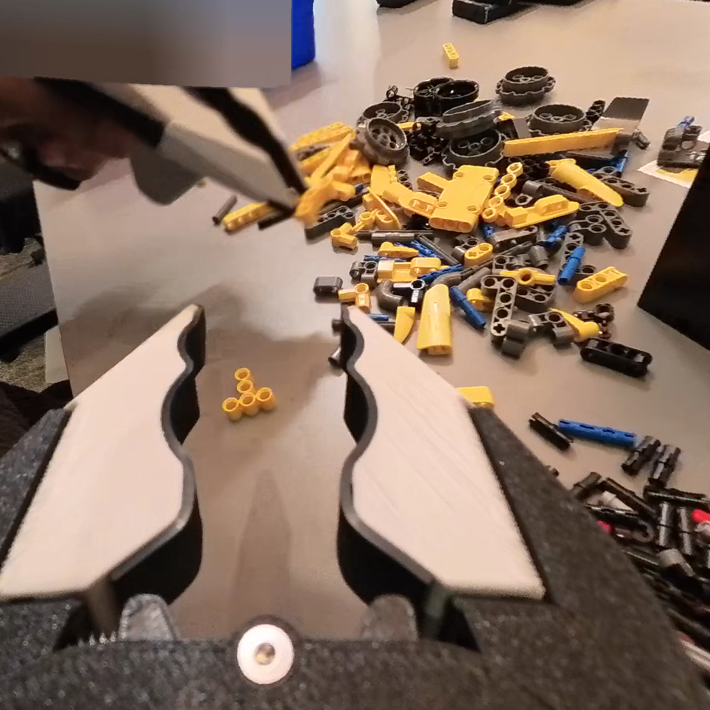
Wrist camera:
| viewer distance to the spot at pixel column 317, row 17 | 621 millimeters |
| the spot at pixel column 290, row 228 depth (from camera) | 308 millimeters |
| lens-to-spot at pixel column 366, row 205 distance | 305 millimeters |
